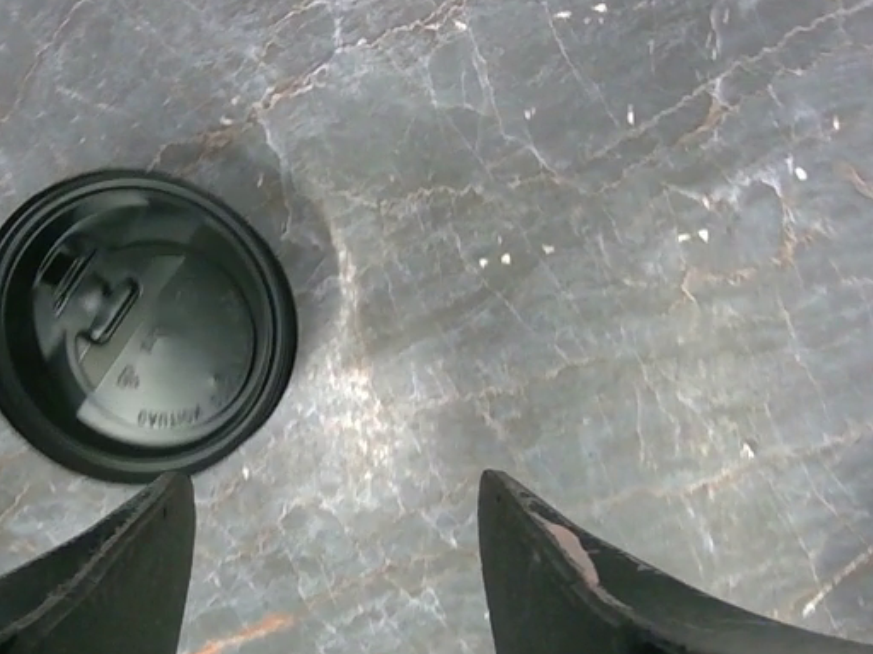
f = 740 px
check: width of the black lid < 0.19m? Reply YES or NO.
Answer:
YES
